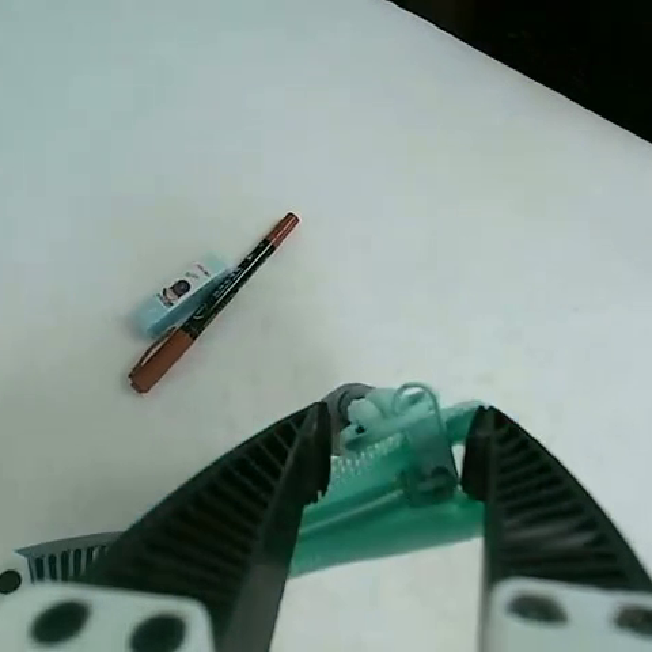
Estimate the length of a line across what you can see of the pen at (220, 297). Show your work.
True span ≈ 14.1 cm
Endpoints: (132, 386), (298, 220)
Span in the image = √((298 − 132)² + (386 − 220)²) = 235 px
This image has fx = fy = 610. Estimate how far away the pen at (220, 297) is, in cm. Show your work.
Depth = focal length × true span / span in the image = 610 × 14.1 / 235 = 36.6 cm
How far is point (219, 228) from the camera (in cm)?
39.3
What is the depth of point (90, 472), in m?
0.330
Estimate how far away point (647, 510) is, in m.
0.335
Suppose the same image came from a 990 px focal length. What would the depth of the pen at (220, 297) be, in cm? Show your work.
Depth = focal length × true span / span in the image = 990 × 14.1 / 235 = 59.4 cm
